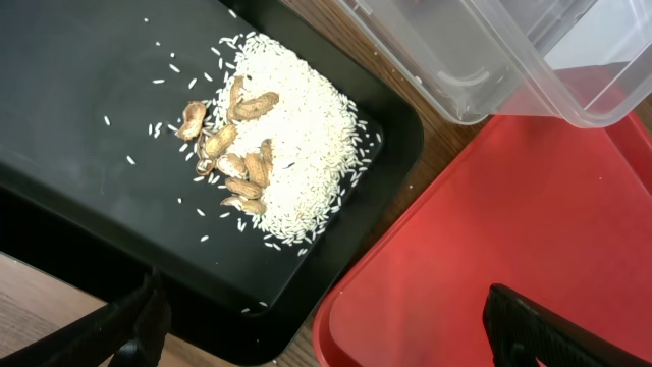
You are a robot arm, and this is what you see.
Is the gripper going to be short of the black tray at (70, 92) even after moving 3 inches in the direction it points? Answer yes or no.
yes
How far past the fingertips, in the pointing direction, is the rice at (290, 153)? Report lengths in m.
approx. 0.13 meters
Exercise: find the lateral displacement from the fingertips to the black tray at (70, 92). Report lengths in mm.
left 150 millimeters
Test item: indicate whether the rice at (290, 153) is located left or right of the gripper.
left
